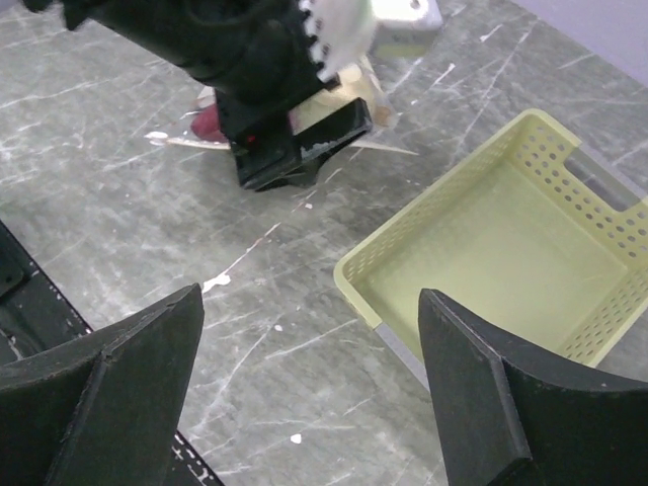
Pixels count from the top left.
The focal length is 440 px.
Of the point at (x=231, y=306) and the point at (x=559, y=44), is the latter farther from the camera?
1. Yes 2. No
1
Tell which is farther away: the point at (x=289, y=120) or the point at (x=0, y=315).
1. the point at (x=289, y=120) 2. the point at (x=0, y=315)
2
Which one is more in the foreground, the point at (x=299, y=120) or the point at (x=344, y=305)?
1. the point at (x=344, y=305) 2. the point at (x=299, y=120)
2
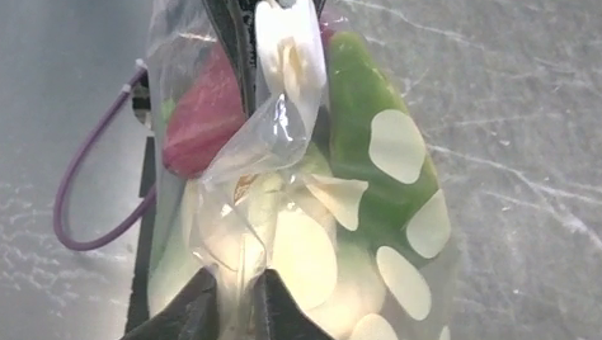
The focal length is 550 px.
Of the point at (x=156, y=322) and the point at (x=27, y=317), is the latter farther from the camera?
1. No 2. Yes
2
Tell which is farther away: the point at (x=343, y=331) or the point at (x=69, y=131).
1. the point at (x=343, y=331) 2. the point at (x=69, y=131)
2
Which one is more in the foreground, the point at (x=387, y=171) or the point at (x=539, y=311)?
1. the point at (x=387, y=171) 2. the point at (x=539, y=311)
1
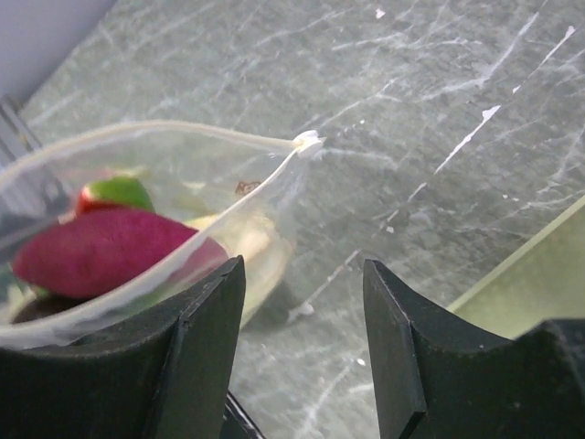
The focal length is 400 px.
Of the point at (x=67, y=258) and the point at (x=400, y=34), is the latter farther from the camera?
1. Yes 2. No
1
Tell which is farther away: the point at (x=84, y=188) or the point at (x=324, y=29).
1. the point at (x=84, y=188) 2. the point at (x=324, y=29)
2
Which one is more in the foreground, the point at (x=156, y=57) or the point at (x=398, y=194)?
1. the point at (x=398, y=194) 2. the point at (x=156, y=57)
1
